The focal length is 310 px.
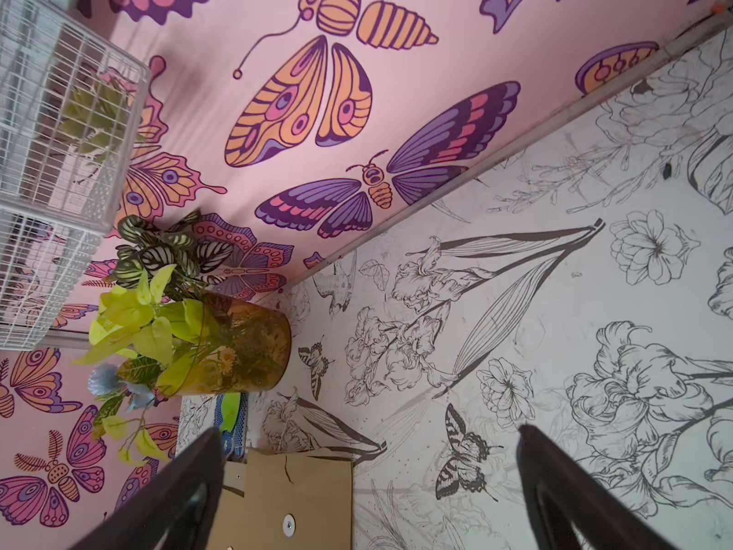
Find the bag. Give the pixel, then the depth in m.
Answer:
(298, 499), 0.458 m

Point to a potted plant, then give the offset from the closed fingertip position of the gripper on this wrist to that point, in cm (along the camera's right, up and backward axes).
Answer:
(202, 343), offset (-24.5, -4.5, -36.5)

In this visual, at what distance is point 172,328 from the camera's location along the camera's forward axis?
42.7 centimetres

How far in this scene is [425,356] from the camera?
387 mm

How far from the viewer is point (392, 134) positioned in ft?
1.23

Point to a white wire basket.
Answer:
(22, 189)

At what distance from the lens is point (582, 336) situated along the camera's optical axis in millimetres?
288

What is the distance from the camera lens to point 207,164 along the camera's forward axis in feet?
1.25

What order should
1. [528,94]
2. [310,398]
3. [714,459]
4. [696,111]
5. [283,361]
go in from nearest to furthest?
[714,459] → [696,111] → [528,94] → [310,398] → [283,361]

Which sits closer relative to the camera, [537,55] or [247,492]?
[537,55]

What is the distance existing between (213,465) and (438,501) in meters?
0.32

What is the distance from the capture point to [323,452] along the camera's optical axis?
45.7 cm

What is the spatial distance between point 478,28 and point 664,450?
0.37 m

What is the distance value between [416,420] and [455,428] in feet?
0.17

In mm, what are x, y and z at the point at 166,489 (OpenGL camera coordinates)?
(-46, -46, -73)

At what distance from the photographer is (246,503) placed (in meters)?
0.53

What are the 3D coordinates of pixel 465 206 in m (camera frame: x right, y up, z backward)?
(0.130, 0.084, -0.402)

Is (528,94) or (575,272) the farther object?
(528,94)

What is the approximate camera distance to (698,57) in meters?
0.28

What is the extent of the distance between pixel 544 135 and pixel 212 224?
471 millimetres
